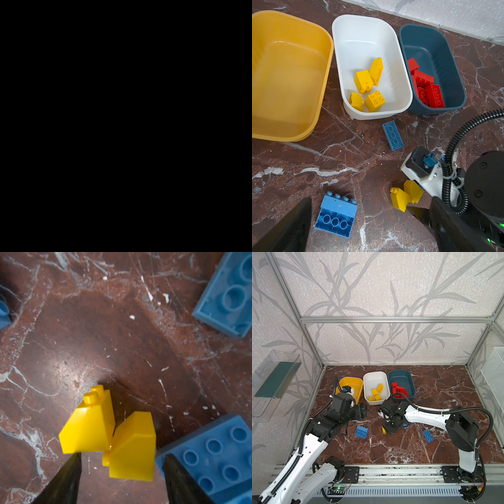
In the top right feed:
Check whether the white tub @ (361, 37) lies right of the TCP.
No.
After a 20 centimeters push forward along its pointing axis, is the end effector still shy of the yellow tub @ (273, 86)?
Yes.
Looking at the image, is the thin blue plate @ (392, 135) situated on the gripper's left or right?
right
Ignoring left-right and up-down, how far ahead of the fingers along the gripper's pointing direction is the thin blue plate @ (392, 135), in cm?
23.8
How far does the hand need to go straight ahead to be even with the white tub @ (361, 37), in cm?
39.7
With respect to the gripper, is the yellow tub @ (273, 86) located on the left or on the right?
left
